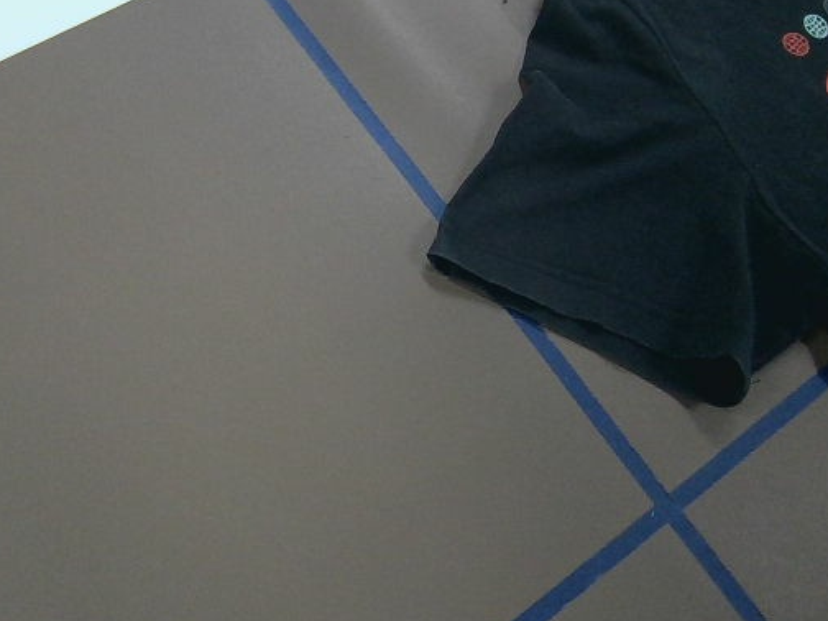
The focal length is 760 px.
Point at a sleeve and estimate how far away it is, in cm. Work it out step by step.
Location: (610, 220)
Edge pixels: (504, 121), (794, 268)
Apparent size = √((794 - 504)² + (268 - 121)²) = 325 px
Physical size ≈ 17.7 cm
Distance = focal length · physical size / apparent size = 760 · 17.7 / 325 = 41.4 cm
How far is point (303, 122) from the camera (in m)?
0.434
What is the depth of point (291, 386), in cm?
38.4
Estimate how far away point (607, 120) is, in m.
0.444
